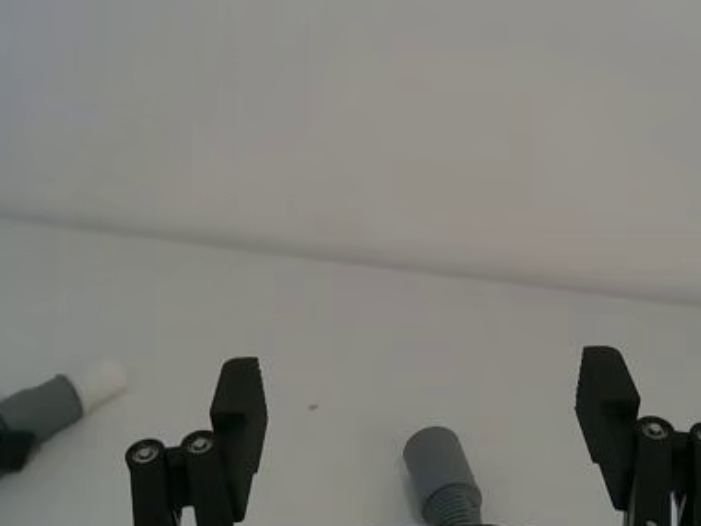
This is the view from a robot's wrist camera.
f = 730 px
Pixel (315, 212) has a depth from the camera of 49 cm.
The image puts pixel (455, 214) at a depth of 47 cm.
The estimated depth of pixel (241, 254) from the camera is 51 cm.
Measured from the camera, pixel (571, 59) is 40 cm away.
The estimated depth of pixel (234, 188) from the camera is 50 cm.
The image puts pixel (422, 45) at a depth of 42 cm.
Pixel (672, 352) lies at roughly 41 cm from the camera.
